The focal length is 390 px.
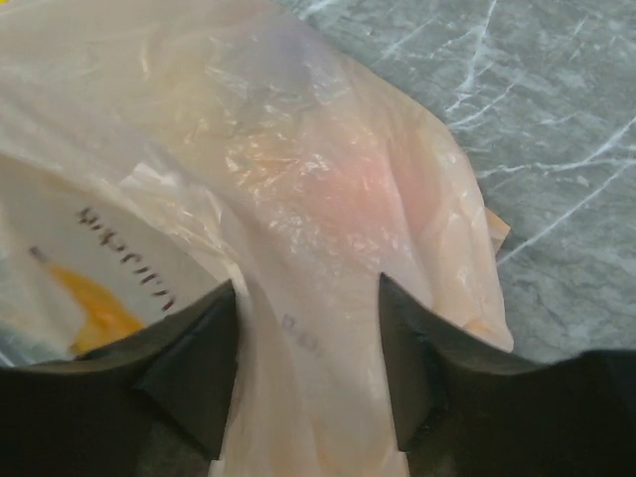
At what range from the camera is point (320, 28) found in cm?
32.9

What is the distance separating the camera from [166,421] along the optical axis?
7.6 cm

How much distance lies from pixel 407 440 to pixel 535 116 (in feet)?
0.894

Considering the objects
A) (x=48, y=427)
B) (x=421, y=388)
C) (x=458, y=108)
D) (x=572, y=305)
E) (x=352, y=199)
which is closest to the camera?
(x=48, y=427)

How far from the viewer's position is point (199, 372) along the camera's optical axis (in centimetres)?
9.4

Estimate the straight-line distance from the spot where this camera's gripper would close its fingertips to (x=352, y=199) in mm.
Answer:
64

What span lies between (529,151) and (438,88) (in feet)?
0.272

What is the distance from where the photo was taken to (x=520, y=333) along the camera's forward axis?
277 mm

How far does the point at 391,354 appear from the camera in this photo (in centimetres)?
12.2

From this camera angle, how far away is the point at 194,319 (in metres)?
0.099

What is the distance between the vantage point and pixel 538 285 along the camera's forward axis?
278 mm

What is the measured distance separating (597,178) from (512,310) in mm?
112

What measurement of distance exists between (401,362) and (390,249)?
0.095m

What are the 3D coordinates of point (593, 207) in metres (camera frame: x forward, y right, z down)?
(0.274, 0.190, -0.021)

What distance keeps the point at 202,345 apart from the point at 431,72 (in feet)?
0.937

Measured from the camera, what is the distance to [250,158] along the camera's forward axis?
21.3cm

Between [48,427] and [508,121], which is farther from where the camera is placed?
[508,121]

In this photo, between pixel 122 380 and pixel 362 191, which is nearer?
pixel 122 380

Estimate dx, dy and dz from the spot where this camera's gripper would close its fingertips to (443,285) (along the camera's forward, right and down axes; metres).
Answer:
(0.050, 0.066, 0.007)

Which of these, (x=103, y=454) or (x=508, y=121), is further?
(x=508, y=121)

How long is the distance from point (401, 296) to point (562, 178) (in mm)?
227

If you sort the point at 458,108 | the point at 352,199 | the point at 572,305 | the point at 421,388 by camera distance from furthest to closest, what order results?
the point at 458,108 > the point at 572,305 > the point at 352,199 > the point at 421,388

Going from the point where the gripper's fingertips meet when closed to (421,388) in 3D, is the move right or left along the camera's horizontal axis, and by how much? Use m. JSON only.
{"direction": "right", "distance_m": 0.026}

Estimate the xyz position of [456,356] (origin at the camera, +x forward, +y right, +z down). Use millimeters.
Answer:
(75, 25, 23)

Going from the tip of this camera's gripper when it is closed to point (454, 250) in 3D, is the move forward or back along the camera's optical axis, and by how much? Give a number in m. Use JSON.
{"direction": "forward", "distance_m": 0.054}

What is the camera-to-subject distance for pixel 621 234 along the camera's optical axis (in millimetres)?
269

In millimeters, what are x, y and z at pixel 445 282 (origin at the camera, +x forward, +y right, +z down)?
(200, 61, 23)
